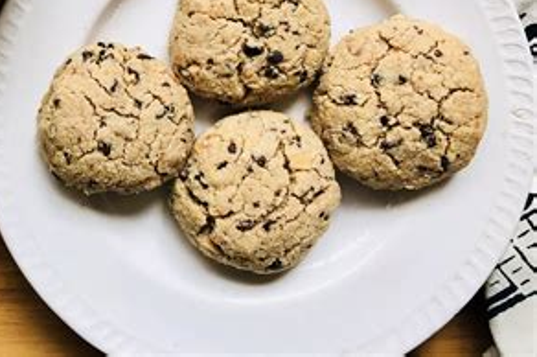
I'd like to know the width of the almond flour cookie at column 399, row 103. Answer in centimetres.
Roughly 5.9cm.
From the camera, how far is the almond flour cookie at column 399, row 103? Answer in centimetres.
Roughly 63.8cm.
